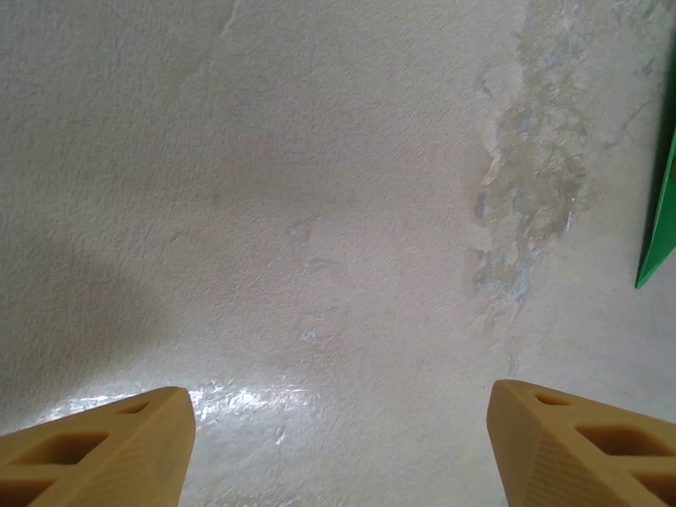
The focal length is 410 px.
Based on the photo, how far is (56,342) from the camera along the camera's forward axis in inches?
3.85

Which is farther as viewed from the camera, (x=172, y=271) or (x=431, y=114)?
(x=431, y=114)

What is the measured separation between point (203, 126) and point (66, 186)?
0.04m

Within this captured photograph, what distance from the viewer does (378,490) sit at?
0.17 metres

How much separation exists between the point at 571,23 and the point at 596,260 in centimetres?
12.7

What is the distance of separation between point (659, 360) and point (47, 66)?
1.361ft

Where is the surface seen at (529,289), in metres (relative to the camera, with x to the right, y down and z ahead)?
(0.097, 0.019, 0.202)

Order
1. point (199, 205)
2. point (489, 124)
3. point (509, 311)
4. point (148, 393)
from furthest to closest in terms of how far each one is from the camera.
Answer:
point (509, 311) > point (489, 124) > point (199, 205) > point (148, 393)

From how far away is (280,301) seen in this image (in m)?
0.13

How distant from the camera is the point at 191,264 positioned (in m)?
0.11

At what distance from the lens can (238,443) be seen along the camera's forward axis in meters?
0.13

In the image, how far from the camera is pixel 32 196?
0.09 m

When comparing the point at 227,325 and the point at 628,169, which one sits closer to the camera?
the point at 227,325

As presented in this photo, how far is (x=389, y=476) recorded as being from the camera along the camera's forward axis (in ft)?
0.57

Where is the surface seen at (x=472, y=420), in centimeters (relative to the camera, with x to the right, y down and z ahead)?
(6.8, 8.3, 19.9)

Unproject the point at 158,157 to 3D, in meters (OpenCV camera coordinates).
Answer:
(-0.043, -0.023, 0.101)

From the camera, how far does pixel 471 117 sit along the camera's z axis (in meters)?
0.16

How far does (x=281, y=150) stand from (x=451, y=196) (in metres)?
0.07

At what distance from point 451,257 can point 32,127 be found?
0.460 feet

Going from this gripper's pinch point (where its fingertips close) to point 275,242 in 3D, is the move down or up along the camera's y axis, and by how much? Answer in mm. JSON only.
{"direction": "up", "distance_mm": 37}

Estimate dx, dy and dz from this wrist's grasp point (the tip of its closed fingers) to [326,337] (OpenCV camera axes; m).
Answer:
(-0.003, -0.005, 0.047)

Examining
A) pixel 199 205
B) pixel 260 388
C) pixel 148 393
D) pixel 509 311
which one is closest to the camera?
pixel 148 393

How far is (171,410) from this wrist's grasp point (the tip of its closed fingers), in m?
0.04

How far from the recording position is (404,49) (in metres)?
0.13

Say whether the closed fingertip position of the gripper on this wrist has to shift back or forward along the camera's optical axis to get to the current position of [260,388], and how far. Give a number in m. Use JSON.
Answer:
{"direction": "forward", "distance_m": 0.037}

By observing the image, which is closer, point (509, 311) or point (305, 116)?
point (305, 116)

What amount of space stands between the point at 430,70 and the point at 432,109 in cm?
1.3
